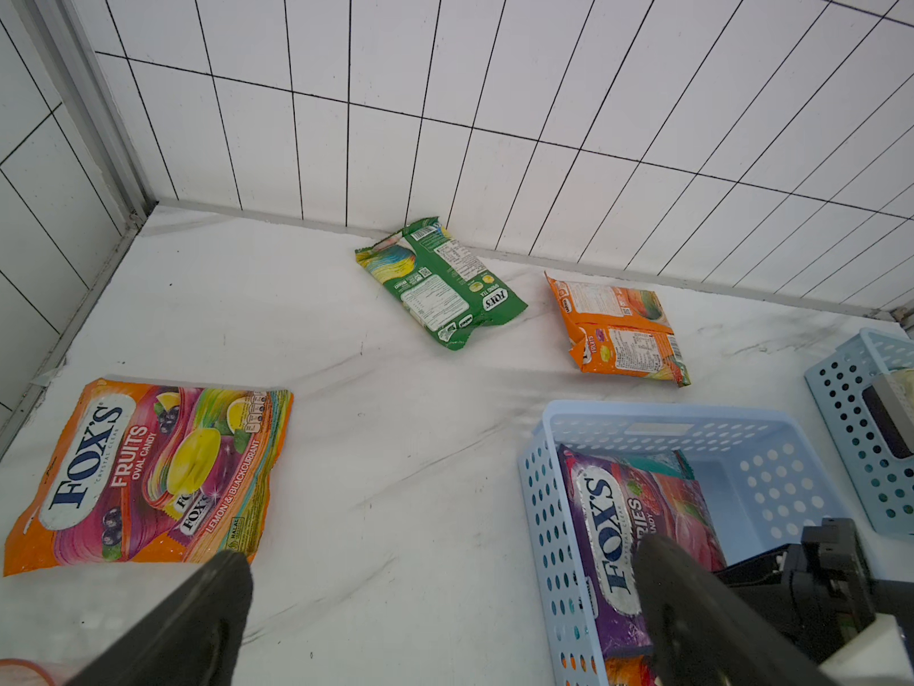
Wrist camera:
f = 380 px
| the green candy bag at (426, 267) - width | 158 mm. |
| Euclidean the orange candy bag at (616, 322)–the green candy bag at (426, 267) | 234 mm. |
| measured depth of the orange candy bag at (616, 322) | 460 mm. |
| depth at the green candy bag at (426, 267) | 458 mm. |
